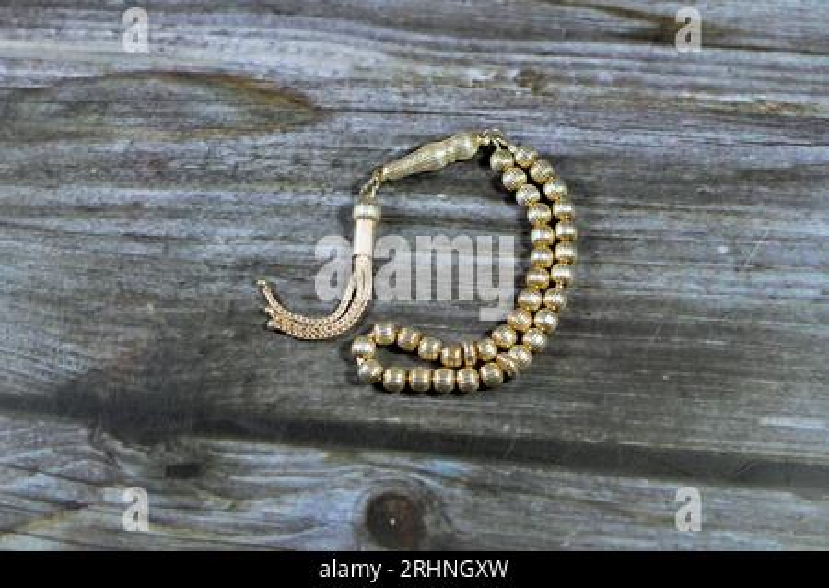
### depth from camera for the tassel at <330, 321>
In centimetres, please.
approx. 52.5 centimetres

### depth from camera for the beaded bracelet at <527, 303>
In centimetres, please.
approx. 52.6 centimetres

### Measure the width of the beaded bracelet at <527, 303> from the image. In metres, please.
approx. 0.085 metres

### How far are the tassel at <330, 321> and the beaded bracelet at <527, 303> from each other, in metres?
approx. 0.068 metres

